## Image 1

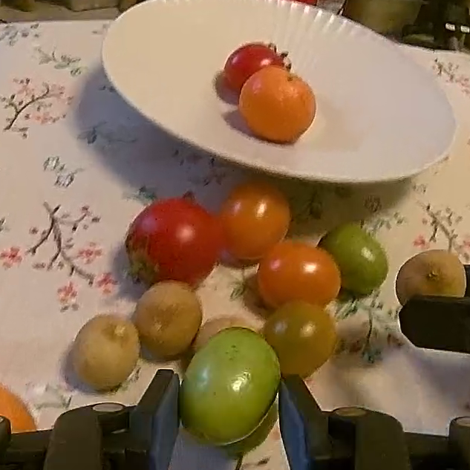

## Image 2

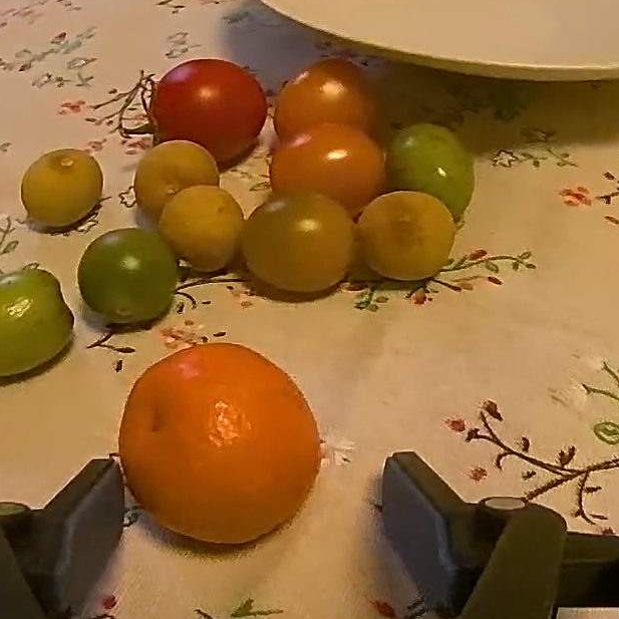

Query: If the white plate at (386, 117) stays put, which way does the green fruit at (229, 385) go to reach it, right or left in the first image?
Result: Right
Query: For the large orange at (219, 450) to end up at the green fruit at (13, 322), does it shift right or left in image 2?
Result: Left
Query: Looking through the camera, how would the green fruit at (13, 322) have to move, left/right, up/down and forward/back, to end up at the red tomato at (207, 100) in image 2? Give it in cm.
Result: Right 4.8 cm, up 7.1 cm, forward 4.9 cm
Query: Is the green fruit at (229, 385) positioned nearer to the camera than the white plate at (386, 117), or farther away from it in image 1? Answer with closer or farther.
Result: Closer
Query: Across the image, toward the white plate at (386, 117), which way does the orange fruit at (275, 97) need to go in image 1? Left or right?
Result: Right
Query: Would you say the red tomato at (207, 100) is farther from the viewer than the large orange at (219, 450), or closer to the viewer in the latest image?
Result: Farther
